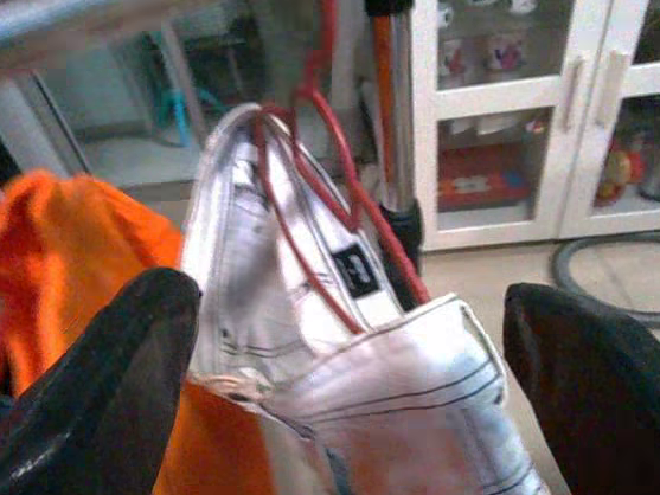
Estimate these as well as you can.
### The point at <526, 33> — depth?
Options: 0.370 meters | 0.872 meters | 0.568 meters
0.872 meters

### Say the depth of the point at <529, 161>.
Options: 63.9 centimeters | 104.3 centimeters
104.3 centimeters

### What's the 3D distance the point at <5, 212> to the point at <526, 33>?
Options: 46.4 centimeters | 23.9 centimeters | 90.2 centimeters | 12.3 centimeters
90.2 centimeters

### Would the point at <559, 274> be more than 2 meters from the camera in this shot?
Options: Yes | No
No

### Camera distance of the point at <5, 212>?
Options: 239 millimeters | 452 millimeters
239 millimeters

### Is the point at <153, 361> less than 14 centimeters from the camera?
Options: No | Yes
Yes

